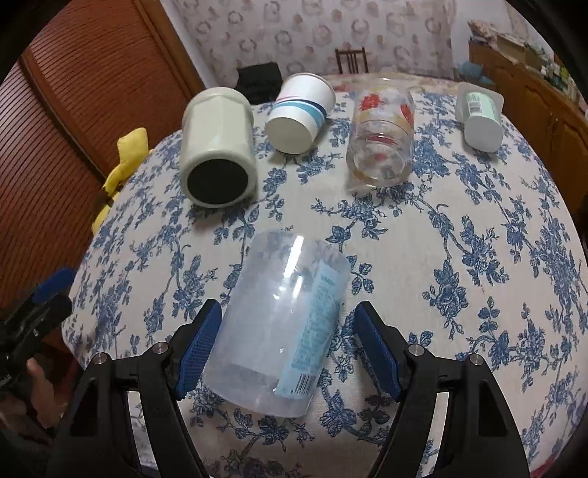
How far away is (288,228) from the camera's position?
0.177 meters

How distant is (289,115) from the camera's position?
18.7 centimetres

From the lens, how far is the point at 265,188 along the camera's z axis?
21.1cm

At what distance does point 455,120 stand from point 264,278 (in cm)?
30.1

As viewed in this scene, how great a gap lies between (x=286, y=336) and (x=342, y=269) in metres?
0.048

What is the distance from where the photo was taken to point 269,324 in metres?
0.096

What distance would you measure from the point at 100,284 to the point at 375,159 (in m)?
0.341

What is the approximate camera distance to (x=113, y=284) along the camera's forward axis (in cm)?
20.9

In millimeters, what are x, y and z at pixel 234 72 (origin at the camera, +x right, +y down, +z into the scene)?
(-499, -1595, 1620)

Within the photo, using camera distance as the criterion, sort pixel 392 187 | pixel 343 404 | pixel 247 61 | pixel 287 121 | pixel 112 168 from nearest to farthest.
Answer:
pixel 343 404
pixel 392 187
pixel 287 121
pixel 112 168
pixel 247 61

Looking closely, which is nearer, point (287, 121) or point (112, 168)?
point (287, 121)

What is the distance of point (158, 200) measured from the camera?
0.269m

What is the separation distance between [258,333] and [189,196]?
14.5 centimetres

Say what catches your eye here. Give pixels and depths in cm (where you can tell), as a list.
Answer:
- cream canister [217,147]: 16.0 cm
- small white bottle [480,118]
- flowered glass [382,143]
- clear plastic cup [283,323]
- white paper cup [299,112]: 19.0 cm

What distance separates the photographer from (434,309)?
11.3cm

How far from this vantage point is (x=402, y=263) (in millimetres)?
135

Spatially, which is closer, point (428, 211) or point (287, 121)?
point (428, 211)

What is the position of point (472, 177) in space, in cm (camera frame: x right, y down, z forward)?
(17.0, -6.2, 15.1)
